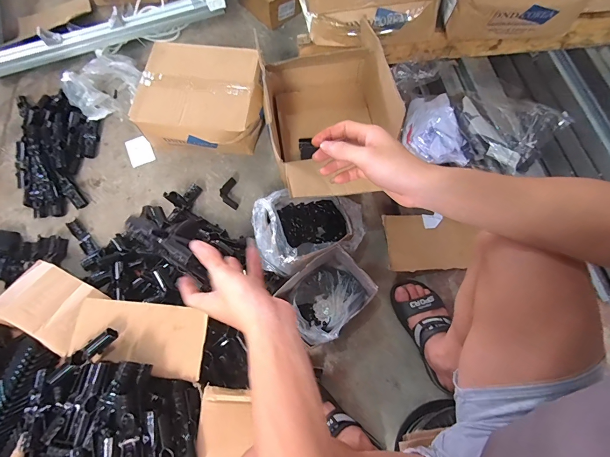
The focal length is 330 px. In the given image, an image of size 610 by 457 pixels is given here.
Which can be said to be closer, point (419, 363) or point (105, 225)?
point (419, 363)

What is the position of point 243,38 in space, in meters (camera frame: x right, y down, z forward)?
(-0.211, -0.655, 1.129)

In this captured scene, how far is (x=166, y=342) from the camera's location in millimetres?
640

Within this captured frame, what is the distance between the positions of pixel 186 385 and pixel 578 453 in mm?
580

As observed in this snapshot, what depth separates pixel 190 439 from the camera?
0.575 m

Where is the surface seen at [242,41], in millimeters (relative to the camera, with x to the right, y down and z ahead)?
(-217, -646, 1136)

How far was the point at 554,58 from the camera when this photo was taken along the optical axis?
0.968 meters

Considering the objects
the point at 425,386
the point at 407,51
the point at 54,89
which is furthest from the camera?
the point at 54,89

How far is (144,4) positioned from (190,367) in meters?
1.123

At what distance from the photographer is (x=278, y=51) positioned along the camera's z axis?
1117 mm

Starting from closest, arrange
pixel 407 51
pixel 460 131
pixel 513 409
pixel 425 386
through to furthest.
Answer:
pixel 513 409 < pixel 425 386 < pixel 460 131 < pixel 407 51

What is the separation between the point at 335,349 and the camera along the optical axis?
765 mm

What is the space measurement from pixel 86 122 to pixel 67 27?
1.152 feet

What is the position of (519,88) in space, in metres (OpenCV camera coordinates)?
(0.608, -0.396, 0.933)

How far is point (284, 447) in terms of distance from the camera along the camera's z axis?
281 mm

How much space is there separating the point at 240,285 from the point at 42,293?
61.8cm

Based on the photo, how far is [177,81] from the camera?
0.882 m

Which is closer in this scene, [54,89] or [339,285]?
[339,285]

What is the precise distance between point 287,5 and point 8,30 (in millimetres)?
959

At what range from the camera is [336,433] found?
0.630 meters

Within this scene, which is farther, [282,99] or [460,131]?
[282,99]

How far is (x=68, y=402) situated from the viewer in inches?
23.22

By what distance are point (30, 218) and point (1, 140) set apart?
0.310m
